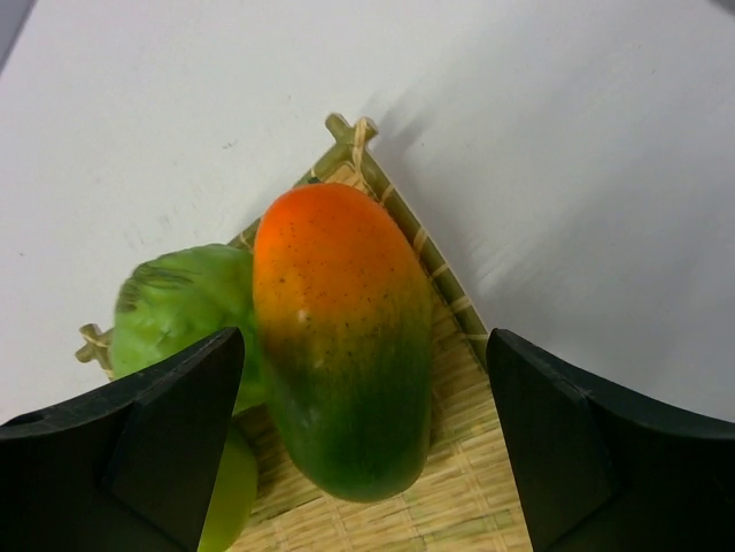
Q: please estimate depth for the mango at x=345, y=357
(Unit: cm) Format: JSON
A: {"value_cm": 13.7}
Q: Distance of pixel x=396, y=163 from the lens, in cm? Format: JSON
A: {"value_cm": 20.3}
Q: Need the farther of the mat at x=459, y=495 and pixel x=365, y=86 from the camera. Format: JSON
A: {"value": "pixel x=365, y=86"}
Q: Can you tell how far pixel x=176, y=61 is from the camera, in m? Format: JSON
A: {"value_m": 0.272}
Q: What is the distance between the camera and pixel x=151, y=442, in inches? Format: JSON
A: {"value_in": 3.5}
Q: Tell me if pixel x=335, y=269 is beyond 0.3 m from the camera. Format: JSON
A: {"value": false}
